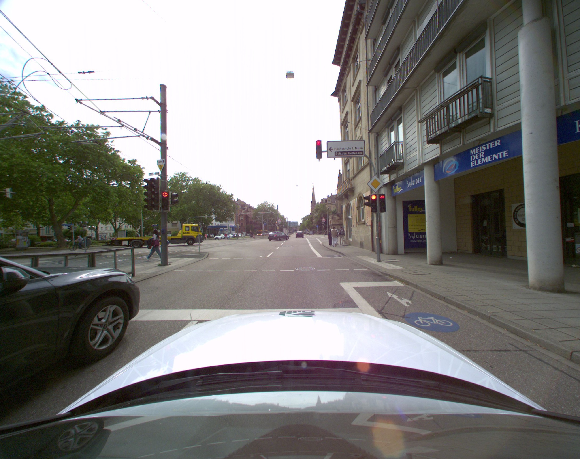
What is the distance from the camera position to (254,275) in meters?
7.47

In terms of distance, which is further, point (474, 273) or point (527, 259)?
point (474, 273)

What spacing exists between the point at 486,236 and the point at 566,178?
380 cm

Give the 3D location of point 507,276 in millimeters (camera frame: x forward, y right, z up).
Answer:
(5953, 5866, -1297)

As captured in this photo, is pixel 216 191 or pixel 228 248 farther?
pixel 216 191

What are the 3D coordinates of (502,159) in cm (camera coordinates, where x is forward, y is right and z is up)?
(587, 564, 184)

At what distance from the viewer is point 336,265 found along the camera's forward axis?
358 inches

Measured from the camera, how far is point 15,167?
73.9 feet

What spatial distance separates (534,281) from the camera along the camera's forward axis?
4.72 metres

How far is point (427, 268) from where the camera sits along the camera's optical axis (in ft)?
24.7

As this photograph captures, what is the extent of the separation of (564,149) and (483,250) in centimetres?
523

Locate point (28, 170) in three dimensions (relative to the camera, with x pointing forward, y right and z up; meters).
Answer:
(22.97, -28.07, 6.06)

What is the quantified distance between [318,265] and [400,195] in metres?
6.64

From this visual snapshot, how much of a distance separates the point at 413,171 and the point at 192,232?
24536mm

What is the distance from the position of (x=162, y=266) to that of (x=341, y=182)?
17.4m

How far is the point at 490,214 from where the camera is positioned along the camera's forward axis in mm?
12006

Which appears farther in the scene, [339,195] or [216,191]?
[216,191]

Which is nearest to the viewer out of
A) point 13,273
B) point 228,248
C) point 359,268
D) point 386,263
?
point 13,273

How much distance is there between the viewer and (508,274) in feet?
20.3

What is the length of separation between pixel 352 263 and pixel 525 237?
5.54 metres

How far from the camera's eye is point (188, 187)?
2794 inches

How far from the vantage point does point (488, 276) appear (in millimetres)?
5991

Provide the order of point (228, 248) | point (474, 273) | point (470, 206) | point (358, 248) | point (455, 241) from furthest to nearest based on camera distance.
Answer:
point (228, 248)
point (358, 248)
point (455, 241)
point (470, 206)
point (474, 273)
